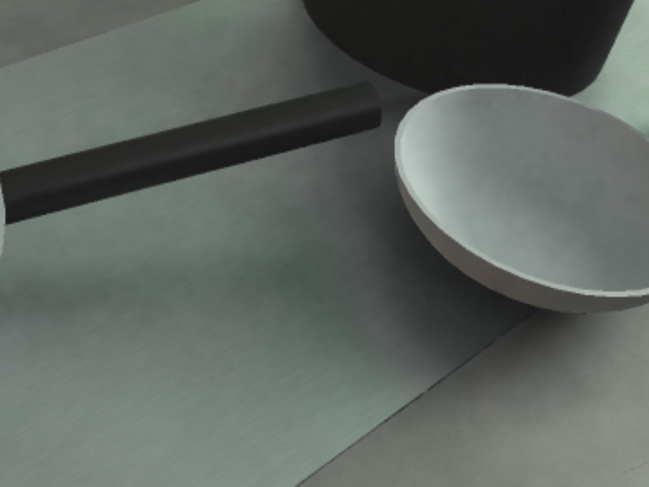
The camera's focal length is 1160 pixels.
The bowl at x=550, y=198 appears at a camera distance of 598 mm.
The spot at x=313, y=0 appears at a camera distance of 680 mm.
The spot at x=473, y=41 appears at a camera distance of 627 mm.
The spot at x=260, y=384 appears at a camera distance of 472 mm.
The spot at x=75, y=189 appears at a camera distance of 467 mm.
